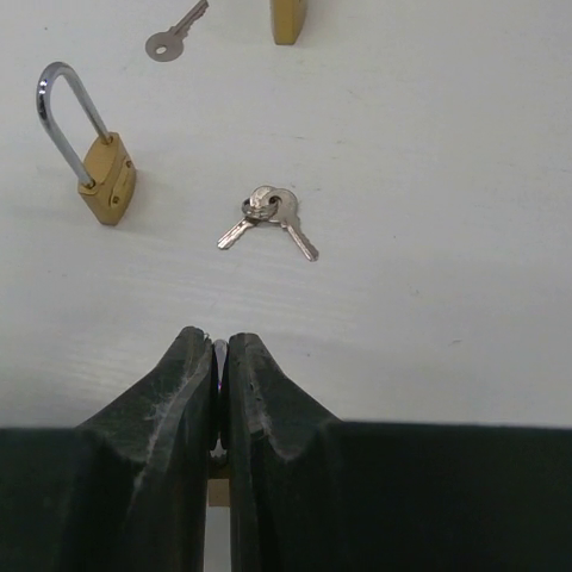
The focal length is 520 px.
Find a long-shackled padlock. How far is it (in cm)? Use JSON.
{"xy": [105, 172], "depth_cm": 20.0}
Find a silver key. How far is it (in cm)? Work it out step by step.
Pixel: (260, 209)
Opposite edges: (219, 247), (267, 199)
Size in the image = √((267 − 219)² + (247 − 199)²) = 68 px
Actual size ≈ 2.8 cm
Distance from the camera = focal length × actual size / size in the image = 520 × 2.8 / 68 = 21.4 cm
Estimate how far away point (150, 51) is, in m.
0.254
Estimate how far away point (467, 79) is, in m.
0.225
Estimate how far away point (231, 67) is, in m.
0.243
